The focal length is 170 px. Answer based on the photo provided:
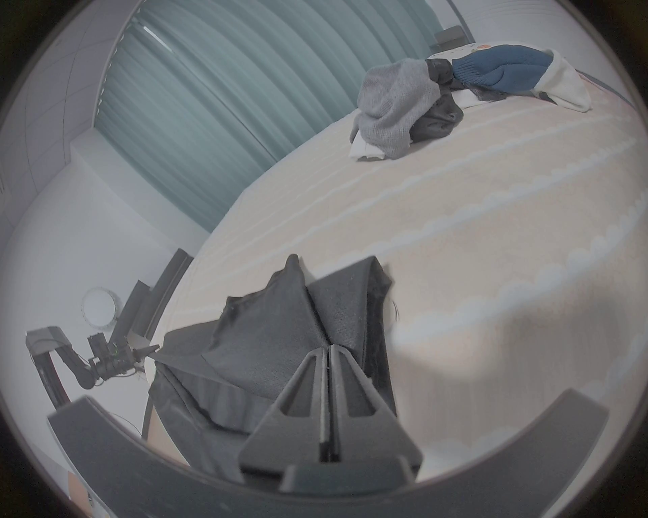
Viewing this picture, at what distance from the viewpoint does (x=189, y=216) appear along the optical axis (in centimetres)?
219.6

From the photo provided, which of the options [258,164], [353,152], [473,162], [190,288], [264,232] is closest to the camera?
[473,162]

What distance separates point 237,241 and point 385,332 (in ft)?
1.593

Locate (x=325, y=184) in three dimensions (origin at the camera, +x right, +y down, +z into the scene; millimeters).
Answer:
(5, -145, 324)

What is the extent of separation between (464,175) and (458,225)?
0.071 meters

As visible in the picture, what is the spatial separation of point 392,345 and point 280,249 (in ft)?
0.712

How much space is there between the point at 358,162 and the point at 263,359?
13.33 inches

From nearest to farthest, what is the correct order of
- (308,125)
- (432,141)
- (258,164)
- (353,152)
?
(432,141), (353,152), (308,125), (258,164)

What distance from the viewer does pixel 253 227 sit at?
0.456 m

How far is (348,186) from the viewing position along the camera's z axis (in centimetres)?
26.3

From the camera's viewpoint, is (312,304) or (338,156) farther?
(338,156)

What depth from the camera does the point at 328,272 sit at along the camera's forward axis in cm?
17.8

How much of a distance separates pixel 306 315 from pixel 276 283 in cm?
8.0

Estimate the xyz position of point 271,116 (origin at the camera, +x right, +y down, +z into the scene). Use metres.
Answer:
(-0.426, -1.183, 1.162)

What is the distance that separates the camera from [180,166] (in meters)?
1.538

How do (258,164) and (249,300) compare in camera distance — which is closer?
(249,300)

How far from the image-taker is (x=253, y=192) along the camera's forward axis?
94.5 centimetres

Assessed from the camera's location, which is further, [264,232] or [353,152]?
[264,232]

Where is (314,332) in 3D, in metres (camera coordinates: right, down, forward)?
(-0.007, 0.053, 0.122)

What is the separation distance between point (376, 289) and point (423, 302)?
0.035m

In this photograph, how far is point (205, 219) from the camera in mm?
2259

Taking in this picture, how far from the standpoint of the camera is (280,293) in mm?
186

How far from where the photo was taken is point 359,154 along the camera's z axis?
27.5 centimetres
